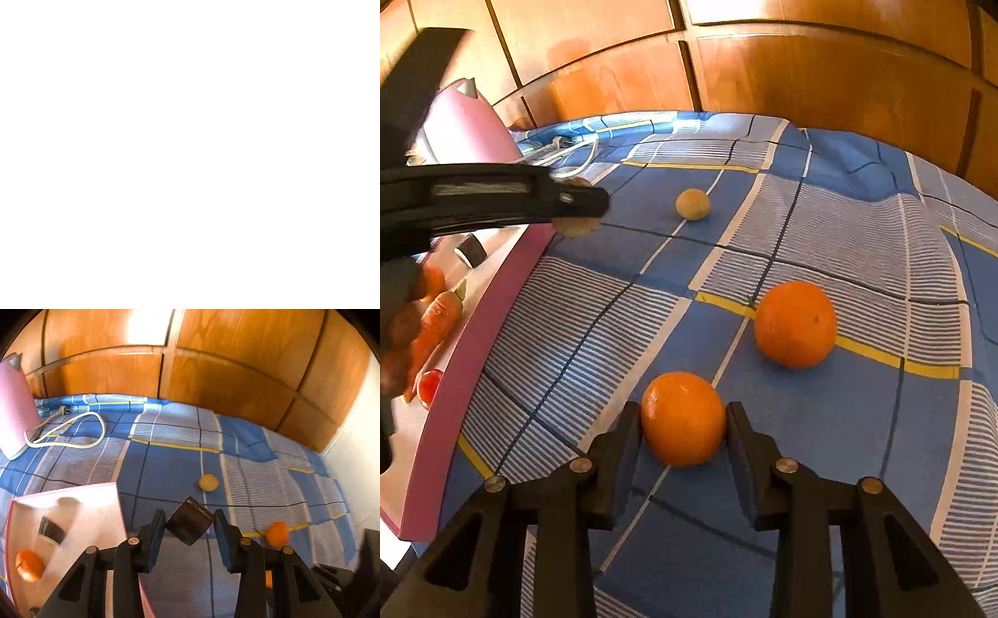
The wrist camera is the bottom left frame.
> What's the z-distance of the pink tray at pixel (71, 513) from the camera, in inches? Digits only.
5.4
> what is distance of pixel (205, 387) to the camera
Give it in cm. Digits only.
31.8
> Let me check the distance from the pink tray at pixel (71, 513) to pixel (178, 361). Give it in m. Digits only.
0.358
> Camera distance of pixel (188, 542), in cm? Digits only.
11.1
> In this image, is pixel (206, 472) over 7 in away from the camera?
yes
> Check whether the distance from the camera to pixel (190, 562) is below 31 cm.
yes
